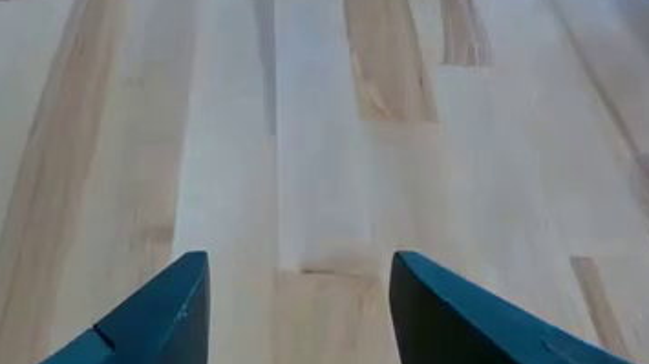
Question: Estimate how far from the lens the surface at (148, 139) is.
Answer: ~28.8 centimetres

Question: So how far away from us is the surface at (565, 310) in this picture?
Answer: ~25.8 centimetres

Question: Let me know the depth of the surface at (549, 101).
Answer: ~34.4 centimetres

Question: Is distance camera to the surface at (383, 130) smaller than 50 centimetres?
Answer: yes

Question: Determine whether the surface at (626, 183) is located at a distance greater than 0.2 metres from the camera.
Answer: yes

